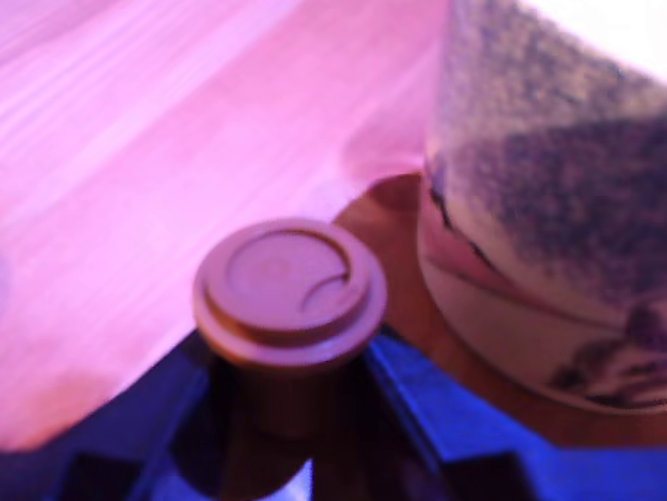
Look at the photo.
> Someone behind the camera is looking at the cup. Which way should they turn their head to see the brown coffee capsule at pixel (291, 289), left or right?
Left.
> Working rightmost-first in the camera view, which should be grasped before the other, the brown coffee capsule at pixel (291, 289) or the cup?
The cup.
